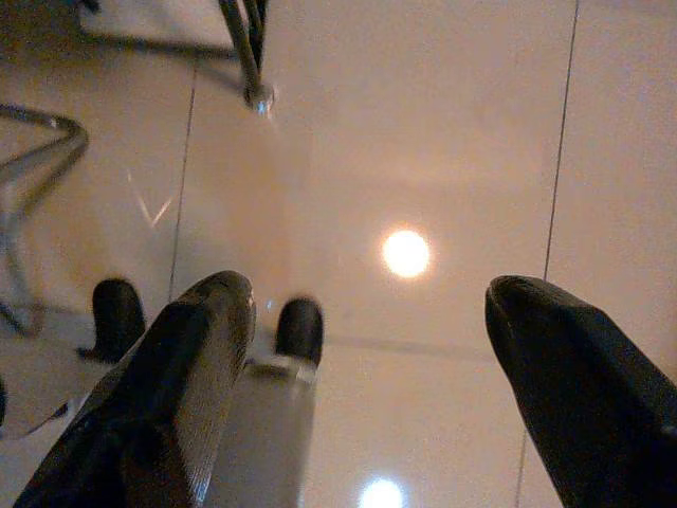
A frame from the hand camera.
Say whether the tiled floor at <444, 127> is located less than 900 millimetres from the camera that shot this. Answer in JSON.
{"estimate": true}
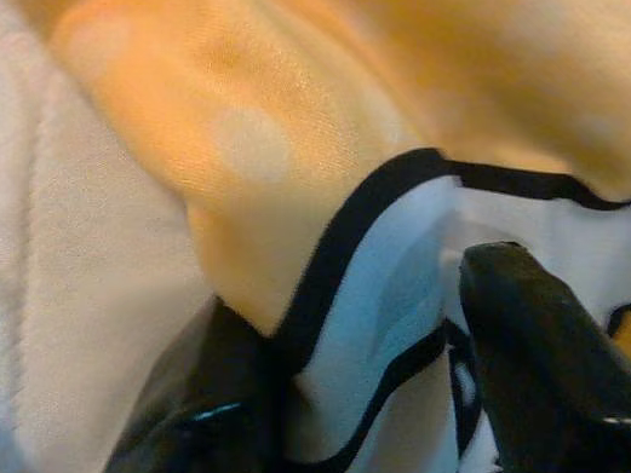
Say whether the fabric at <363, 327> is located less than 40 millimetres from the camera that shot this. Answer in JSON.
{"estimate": false}
